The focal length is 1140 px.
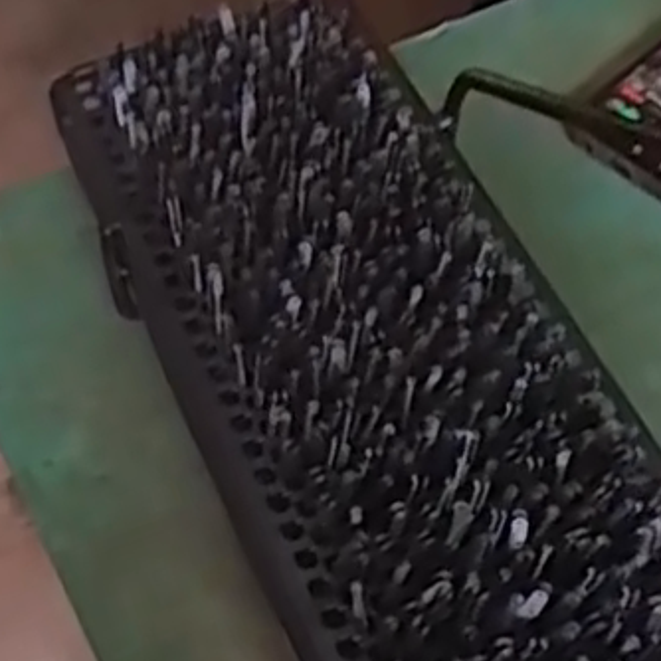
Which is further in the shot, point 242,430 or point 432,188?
point 432,188

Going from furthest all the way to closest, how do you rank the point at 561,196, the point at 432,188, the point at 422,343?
the point at 561,196 → the point at 432,188 → the point at 422,343

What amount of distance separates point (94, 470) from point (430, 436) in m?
0.16

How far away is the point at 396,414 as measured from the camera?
39.4cm

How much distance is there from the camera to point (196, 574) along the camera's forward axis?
1.409ft

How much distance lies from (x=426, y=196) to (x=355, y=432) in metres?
0.11

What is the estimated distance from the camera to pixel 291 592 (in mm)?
378

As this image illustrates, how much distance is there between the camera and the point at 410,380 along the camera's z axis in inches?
15.80

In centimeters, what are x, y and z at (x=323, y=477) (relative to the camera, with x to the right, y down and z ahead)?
(-0.2, 5.0, 38.0)

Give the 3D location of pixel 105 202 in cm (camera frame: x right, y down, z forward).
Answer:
(-9.4, -5.3, 47.7)

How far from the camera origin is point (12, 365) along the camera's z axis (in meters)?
0.50

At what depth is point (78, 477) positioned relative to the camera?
0.47 m

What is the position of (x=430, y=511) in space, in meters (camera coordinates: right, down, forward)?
(0.033, 0.059, 0.372)

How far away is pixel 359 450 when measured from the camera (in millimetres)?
386

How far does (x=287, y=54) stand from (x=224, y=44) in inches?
1.09

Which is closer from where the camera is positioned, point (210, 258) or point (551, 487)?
point (551, 487)

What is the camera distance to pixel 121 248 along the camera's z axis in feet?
1.53

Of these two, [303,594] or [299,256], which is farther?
[299,256]

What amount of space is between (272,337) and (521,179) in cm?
21.1

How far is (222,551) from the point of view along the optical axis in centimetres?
43.5

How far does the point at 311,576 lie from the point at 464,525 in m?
0.05

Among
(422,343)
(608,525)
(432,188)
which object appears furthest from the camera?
(432,188)

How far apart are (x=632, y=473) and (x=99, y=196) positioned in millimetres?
246
